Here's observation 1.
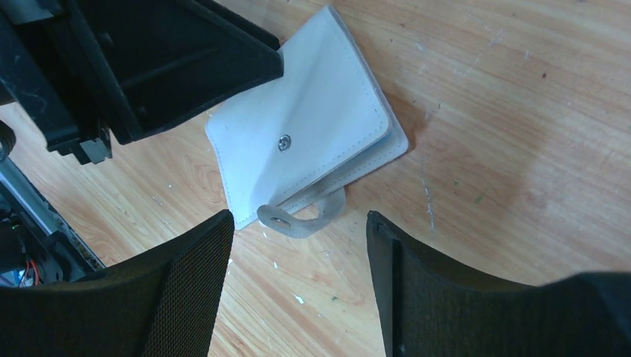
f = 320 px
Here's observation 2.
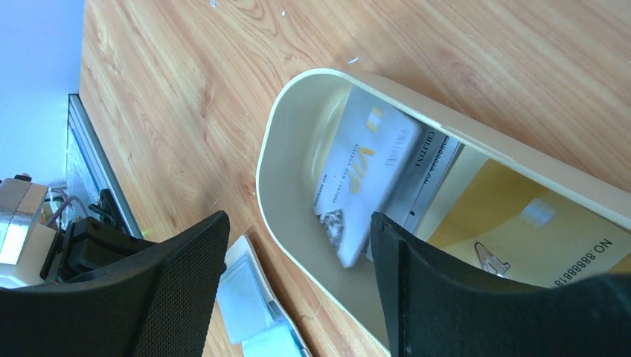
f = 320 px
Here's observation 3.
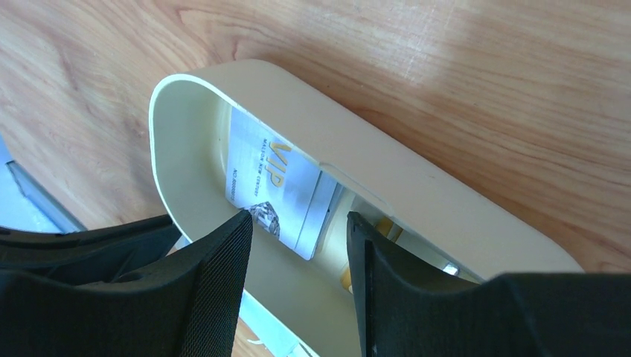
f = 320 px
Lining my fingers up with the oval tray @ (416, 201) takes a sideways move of 3.7 cm right.
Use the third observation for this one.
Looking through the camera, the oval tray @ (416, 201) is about 9.5 cm away.
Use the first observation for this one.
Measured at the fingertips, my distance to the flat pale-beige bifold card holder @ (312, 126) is 4.4 cm.
